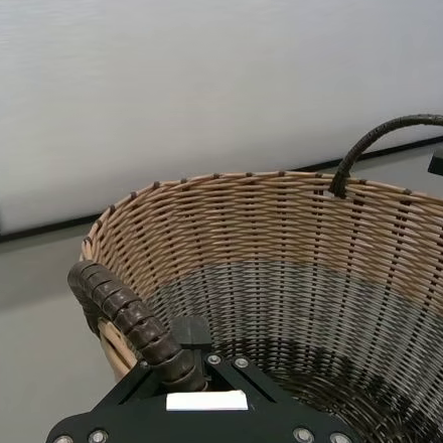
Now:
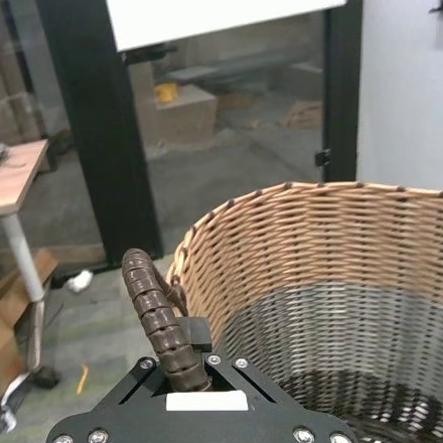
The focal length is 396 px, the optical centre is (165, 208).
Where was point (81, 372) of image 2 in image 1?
out of view
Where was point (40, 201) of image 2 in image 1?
out of view
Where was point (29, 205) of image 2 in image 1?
out of view
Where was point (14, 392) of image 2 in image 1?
out of view
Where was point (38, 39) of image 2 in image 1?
out of view
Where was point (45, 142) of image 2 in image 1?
out of view
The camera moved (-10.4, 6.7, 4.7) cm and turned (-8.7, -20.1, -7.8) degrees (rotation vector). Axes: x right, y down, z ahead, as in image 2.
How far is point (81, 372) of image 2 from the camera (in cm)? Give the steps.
Match in image 1: out of view, so can't triangulate
Estimated depth ≈ 145.6 cm
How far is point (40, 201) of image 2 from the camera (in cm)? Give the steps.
Match in image 1: out of view, so can't triangulate
Estimated depth ≈ 184.1 cm
